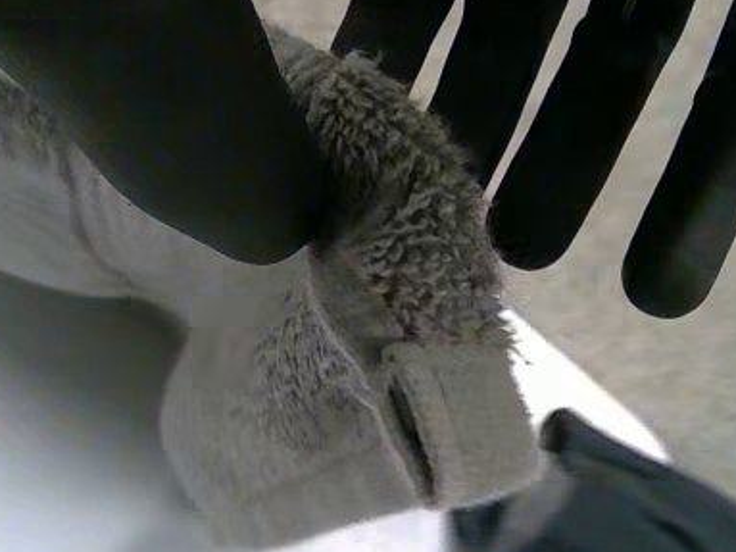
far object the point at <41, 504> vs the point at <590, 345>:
the point at <590, 345>
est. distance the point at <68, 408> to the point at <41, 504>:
4.8 centimetres
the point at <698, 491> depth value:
43.6 centimetres
